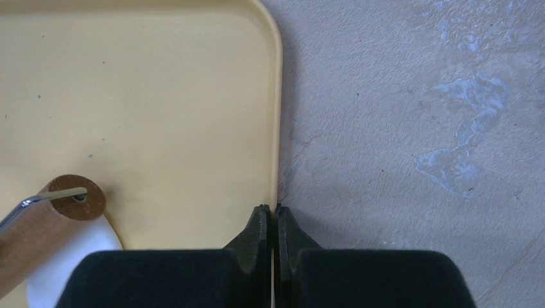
The wooden rolling pin is out of line with the gripper, and to fix that it must be moved in the image to the right.
direction to move the wooden rolling pin to reach the tray at (141, 83), left or right: right
In this shot, the vertical image direction of the wooden rolling pin with respect to the tray at (141, 83) is down.
